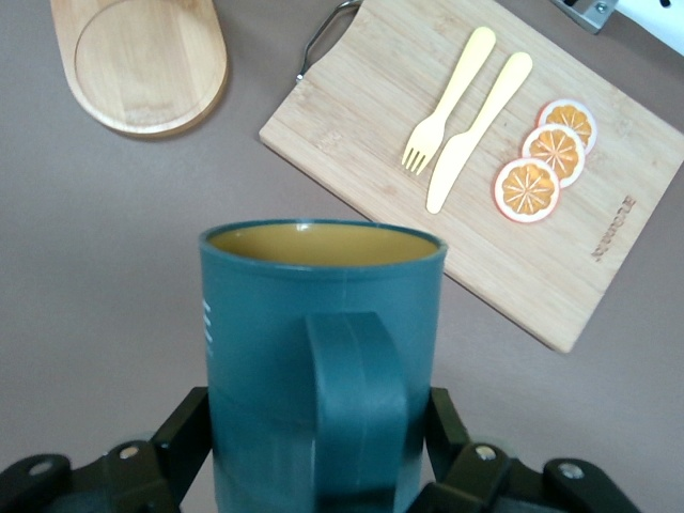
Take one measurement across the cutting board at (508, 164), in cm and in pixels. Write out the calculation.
Actual span ≈ 32.0 cm
Endpoints: (337, 43), (629, 250)
Span in the image = sqrt((629 - 337)^2 + (250 - 43)^2) = 358 px
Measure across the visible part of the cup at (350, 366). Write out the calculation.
Actual span ≈ 7.1 cm
Endpoints: (207, 366), (431, 366)
Span in the image = 431 - 207 = 224 px
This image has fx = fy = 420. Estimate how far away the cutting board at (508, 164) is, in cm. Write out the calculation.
Distance from the camera = focal length * actual span / span in the image = 420 * 32.0 / 358 = 37.5 cm
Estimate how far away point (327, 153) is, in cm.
35.5
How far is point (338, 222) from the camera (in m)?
0.158
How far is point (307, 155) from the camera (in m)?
0.354
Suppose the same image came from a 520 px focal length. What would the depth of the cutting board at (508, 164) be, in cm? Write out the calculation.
Distance from the camera = focal length * actual span / span in the image = 520 * 32.0 / 358 = 46.5 cm
